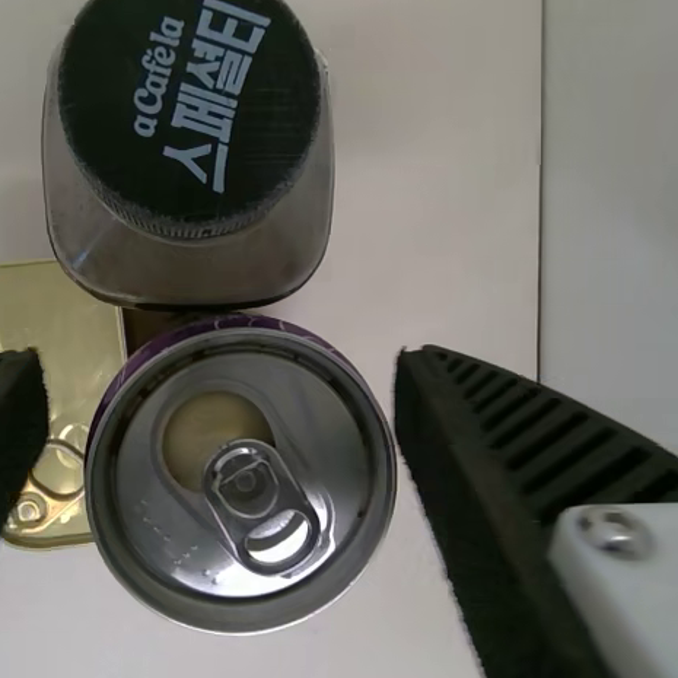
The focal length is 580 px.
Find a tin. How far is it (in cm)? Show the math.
Position in the image: (51, 357)
Edges: (29, 261), (68, 545)
Span in the image = sqrt((68 - 29)**2 + (545 - 261)**2) = 287 px
Real span ~ 9.9 cm
Distance from the camera = focal length * real span / span in the image = 580 * 9.9 / 287 = 20.0 cm
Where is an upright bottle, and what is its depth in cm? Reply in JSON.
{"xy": [188, 126], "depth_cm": 8.2}
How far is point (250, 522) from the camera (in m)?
0.101
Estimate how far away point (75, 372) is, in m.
0.194
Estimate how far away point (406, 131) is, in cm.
25.2
